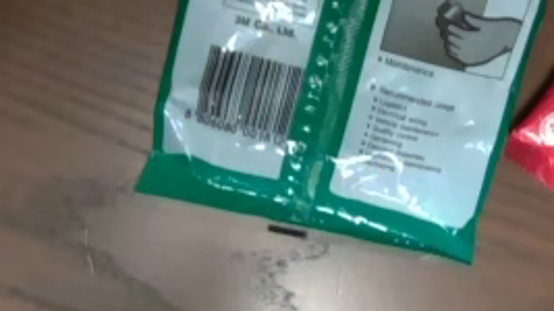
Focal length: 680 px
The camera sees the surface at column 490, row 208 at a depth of 27.8 centimetres.
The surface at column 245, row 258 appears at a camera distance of 29.5 centimetres.
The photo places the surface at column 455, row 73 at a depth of 24.5 centimetres.
